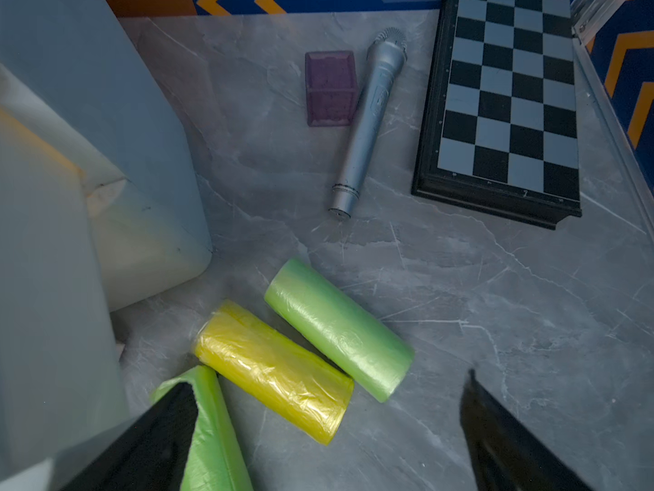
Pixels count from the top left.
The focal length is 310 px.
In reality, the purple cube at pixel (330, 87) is 5.6 cm wide.
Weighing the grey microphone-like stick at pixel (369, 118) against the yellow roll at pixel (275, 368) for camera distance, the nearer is the yellow roll.
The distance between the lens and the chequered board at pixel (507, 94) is 34.6 cm.
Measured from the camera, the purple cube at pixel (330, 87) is 32.8 cm away.
